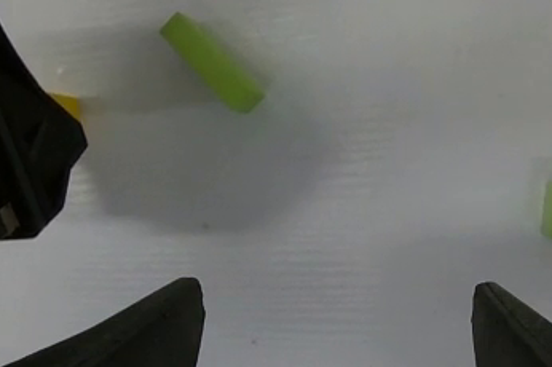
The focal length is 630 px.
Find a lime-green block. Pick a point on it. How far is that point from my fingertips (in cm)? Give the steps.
Where the fingertips would meet: pixel (333, 296), depth ~ 14.9 cm
Lime-green block: pixel (201, 51), depth ~ 28.2 cm
Forward = object depth - fingertip depth = 28.2 - 14.9 = 13.3 cm
Right of the fingertips ~ -6.5 cm
Down from the fingertips ~ -9.3 cm
Total distance = sqrt(forward**2 + right**2 + down**2) = sqrt(13.3**2 + (-6.5)**2 + (-9.3)**2) = 17.5 cm
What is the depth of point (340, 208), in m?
0.304
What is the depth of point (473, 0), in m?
0.289
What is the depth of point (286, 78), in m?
0.303
